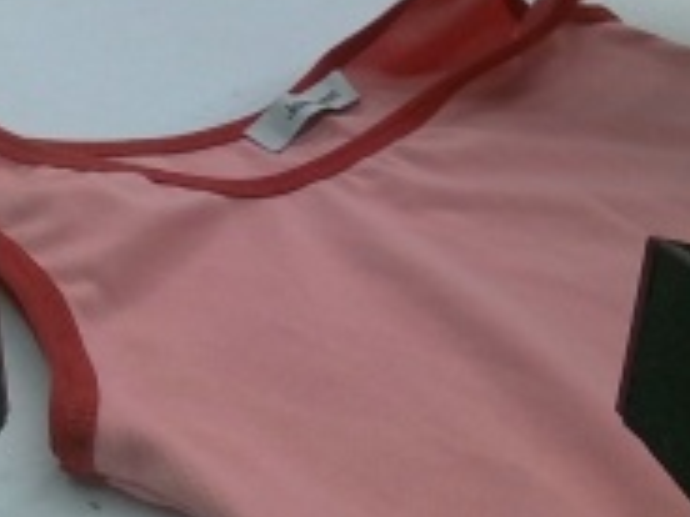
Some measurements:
larger camera distance point (628, 440) or point (133, 170) = Point (133, 170).
depth of point (556, 376) = 0.199 m.
farther one between point (76, 410) and point (271, 331) = Point (271, 331).
greater camera distance (point (571, 297), point (193, 166)) = Point (193, 166).
